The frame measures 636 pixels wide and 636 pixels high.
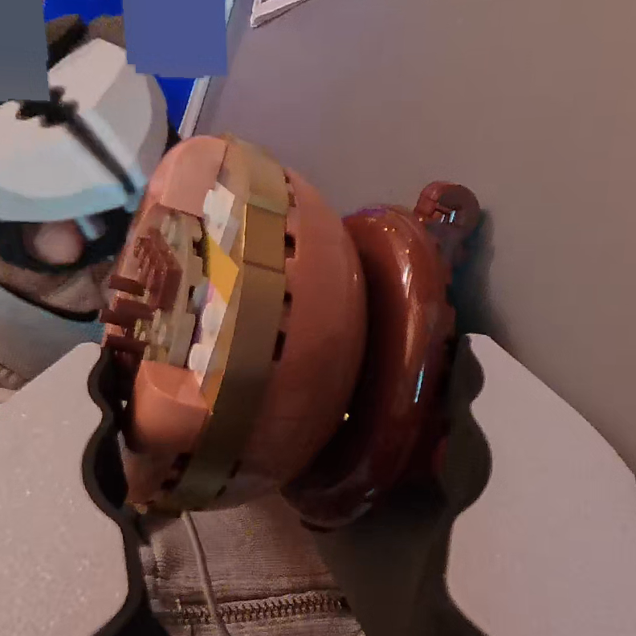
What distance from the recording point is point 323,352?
0.12m

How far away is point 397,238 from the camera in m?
0.14

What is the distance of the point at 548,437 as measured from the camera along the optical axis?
0.10 metres

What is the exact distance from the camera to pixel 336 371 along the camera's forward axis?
121 millimetres

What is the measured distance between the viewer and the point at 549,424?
0.10m

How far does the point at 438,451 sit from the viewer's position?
13.3 cm

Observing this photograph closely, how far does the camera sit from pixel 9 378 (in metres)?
0.33

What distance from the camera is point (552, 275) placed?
0.14 m
